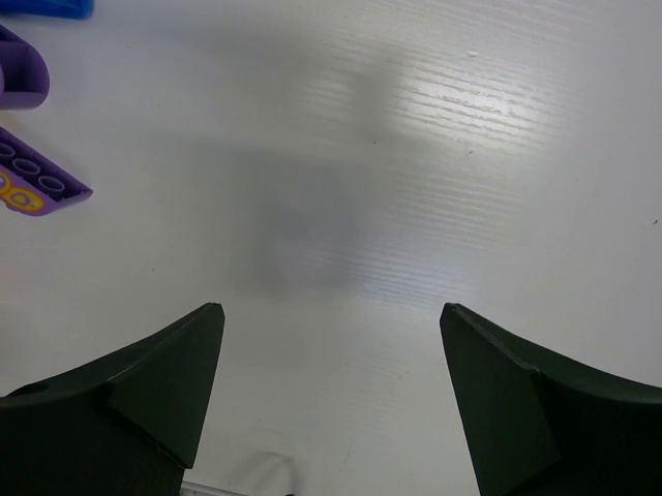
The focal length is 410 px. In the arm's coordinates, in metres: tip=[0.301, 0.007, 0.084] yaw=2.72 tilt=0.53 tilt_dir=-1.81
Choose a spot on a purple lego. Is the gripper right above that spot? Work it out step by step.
Purple lego: pixel (35, 188)
Where the gripper would land: (349, 233)
Error right in the picture ≈ -0.169 m
Error up in the picture ≈ 0.030 m
Picture right, in the arm's axes = (cos(yaw), sin(yaw)) = (cos(2.72), sin(2.72)) = (-0.912, 0.409)
Picture up, in the arm's axes = (-sin(yaw), cos(yaw)) = (-0.409, -0.912)
Move = error right × picture right + error up × picture up = -0.169 × (-0.912, 0.409) + 0.030 × (-0.409, -0.912) = (0.142, -0.096) m
Goal = tip + move = (0.301, 0.007) + (0.142, -0.096) = (0.443, -0.089) m
Distance to move = √(0.142² + (-0.096)²) = 0.171 m
Lined up (within 0.02 m)? 0.171 ≥ 0.02, so no
